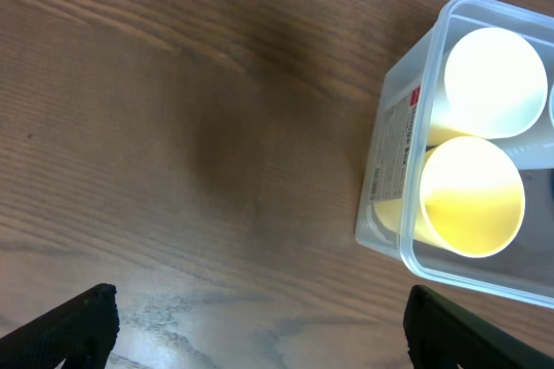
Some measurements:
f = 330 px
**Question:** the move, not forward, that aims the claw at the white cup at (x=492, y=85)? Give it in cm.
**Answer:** Right by 16.0cm / up by 3.4cm

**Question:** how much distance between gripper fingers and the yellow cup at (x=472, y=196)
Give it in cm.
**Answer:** About 21.7cm

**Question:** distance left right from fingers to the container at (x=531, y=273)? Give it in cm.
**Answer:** Right by 25.9cm

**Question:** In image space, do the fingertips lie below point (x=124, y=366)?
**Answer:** No

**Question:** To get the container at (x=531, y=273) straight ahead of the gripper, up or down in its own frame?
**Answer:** Down

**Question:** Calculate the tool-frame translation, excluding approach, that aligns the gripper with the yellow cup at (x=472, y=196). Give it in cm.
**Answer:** Right by 15.8cm / down by 4.2cm

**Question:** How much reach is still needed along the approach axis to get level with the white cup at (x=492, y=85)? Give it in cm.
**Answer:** About 16.0cm

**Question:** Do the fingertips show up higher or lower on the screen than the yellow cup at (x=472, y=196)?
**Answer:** Lower

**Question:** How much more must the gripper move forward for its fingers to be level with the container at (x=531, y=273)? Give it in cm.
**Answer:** About 17.2cm

